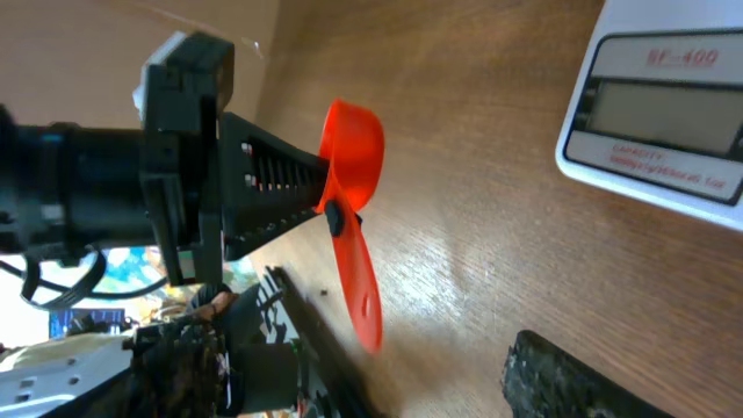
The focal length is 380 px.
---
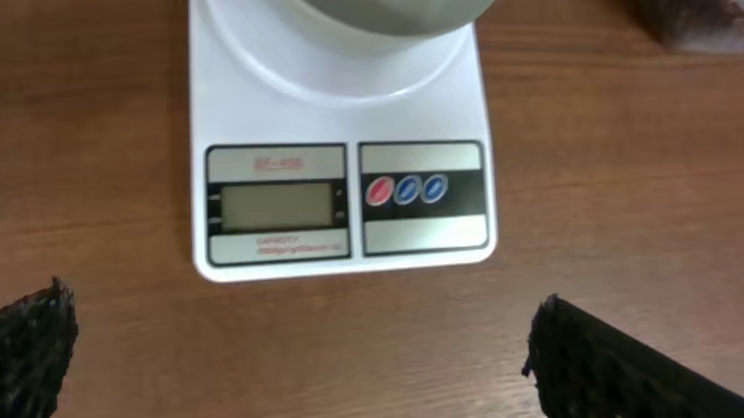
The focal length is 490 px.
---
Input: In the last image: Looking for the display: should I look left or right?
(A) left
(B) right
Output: (A) left
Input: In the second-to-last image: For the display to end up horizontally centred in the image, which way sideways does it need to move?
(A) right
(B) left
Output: (B) left
